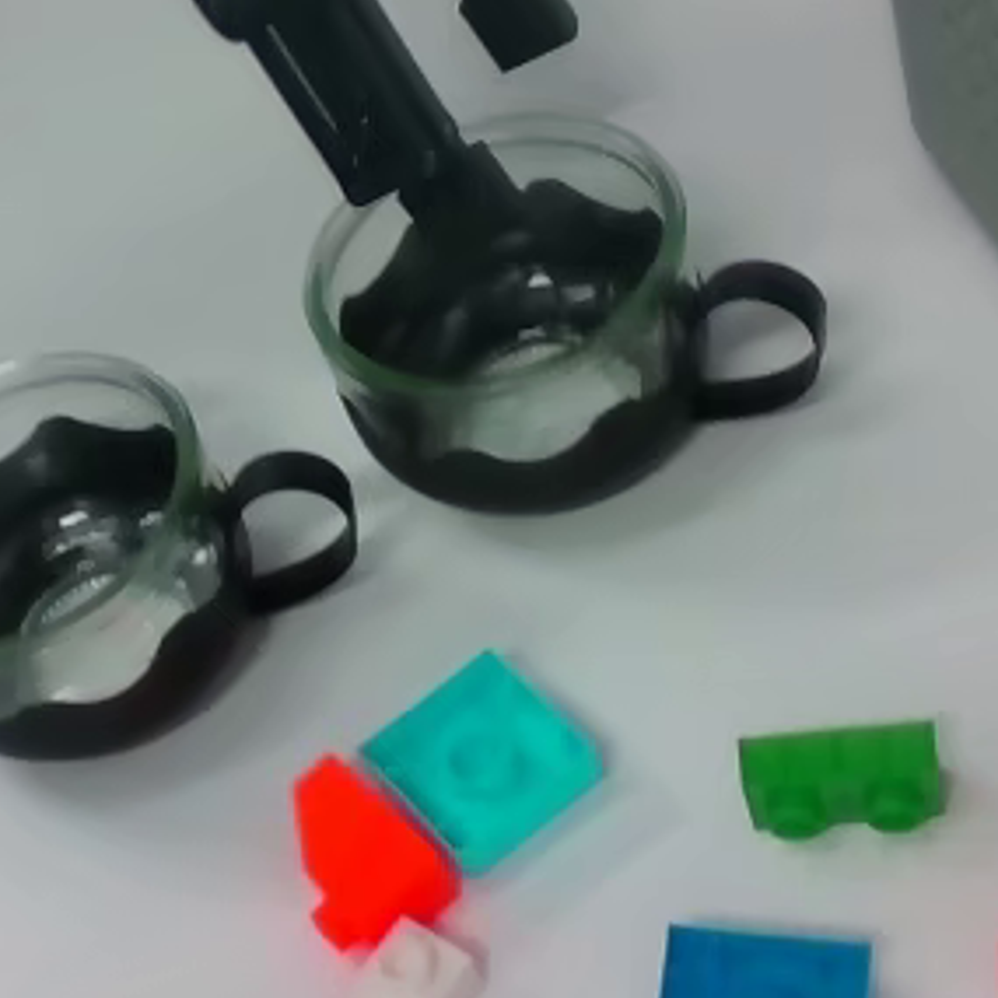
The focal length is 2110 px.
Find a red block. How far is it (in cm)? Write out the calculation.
Location: (379, 870)
Edges: (295, 806), (404, 915)
Span in the image = sqrt((404 - 295)^2 + (915 - 806)^2) = 154 px
True span ≈ 2.8 cm
Distance = focal length * true span / span in the image = 2110 * 2.8 / 154 = 38.4 cm
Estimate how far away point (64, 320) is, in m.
0.509
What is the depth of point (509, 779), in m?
0.375
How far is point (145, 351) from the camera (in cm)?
49.2
